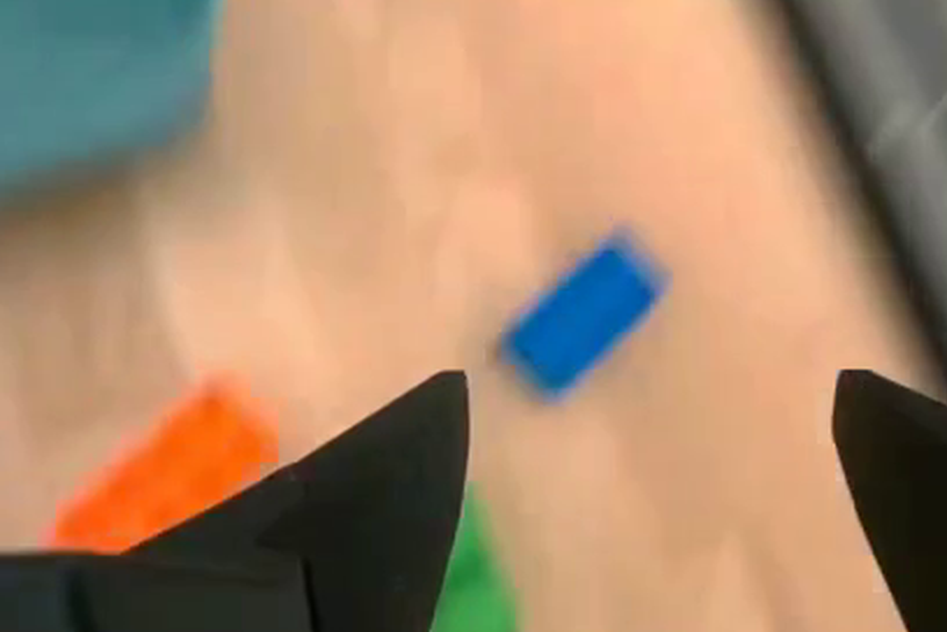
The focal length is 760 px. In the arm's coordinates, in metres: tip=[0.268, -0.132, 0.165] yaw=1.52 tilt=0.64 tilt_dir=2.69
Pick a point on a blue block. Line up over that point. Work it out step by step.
Blue block: pixel (583, 314)
Spot straight below the gripper: (473, 426)
Offset right in the image ~ 0.039 m
Offset up in the image ~ 0.041 m
Image right, in the arm's axes = (cos(yaw), sin(yaw)) = (cos(1.52), sin(1.52)) = (0.051, 0.999)
Image up, in the arm's axes = (-sin(yaw), cos(yaw)) = (-0.999, 0.051)
Move = offset right * image right + offset up * image up = 0.039 * (0.051, 0.999) + 0.041 * (-0.999, 0.051) = (-0.039, 0.041) m
Target = tip + move = (0.268, -0.132) + (-0.039, 0.041) = (0.229, -0.091) m
Distance to move = sqrt((-0.039)**2 + 0.041**2) = 0.057 m
Lined up already (within 0.02 m)? 0.057 >= 0.02, so no
